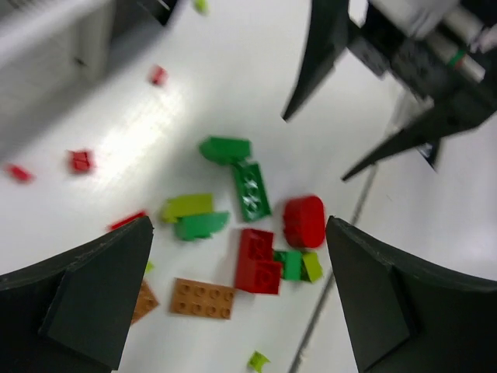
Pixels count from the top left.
which way should the gripper go, right or left, to give the red rounded lego near <304, 228> more room? left
Would the fingertips end up short of the red rounded lego near <304, 228> if the gripper moved forward exactly 6 centimeters? Yes
gripper moves left: farther from the green brick near <290, 259>? Yes
